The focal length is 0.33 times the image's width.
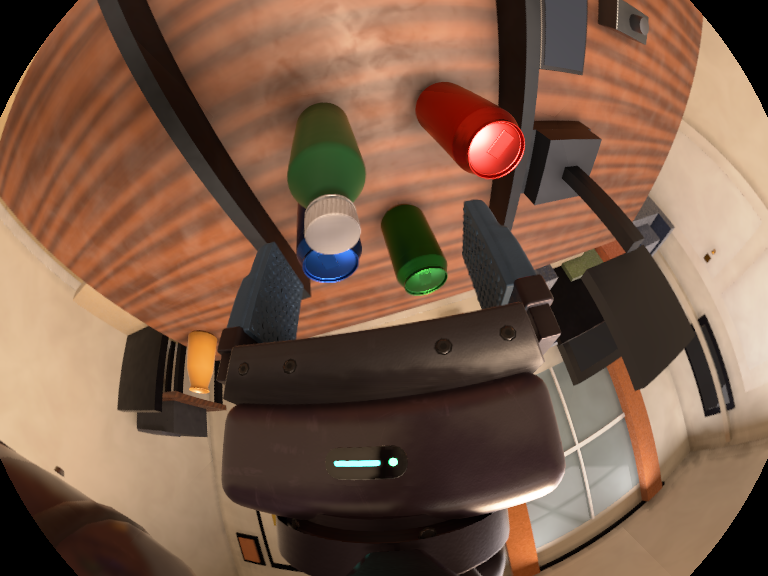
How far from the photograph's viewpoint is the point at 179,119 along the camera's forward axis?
0.132 m

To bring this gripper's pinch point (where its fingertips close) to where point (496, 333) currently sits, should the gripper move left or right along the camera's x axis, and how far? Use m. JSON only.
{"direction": "right", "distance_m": 0.035}

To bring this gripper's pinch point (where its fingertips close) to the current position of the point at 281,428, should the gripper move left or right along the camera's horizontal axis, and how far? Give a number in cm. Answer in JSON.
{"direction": "left", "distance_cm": 2.1}

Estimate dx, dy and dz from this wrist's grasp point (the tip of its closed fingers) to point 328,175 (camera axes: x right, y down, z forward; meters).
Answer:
(-0.027, -0.044, 0.006)

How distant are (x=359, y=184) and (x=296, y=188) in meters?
0.041

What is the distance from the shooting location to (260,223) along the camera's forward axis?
0.906ft

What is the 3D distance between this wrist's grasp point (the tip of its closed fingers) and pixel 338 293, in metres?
0.376

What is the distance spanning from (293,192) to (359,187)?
44 millimetres

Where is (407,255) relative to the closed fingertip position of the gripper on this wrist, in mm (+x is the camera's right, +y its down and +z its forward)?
(33, -16, 159)

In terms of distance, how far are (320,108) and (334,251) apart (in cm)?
15.5

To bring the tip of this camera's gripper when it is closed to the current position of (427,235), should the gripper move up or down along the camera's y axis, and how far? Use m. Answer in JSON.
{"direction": "up", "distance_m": 0.043}

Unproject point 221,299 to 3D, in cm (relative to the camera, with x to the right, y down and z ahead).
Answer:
(-31.5, 2.2, 42.1)

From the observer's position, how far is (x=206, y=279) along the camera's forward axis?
367mm

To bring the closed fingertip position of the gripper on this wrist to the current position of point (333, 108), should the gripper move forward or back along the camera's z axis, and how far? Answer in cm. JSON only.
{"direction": "forward", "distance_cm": 6.4}

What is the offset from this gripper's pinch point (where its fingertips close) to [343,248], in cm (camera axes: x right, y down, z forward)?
(-1.7, -0.1, 0.9)

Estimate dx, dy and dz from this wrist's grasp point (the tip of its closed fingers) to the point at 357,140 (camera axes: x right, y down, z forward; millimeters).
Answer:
(-24, -145, 122)

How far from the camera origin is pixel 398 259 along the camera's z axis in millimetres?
298

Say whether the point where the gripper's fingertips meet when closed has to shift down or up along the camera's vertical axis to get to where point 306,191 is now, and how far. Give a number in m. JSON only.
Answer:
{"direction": "up", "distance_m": 0.036}

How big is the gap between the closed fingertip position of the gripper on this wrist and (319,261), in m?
0.116

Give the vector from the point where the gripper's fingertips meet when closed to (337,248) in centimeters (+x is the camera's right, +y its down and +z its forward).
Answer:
(-2.0, -0.1, 0.8)
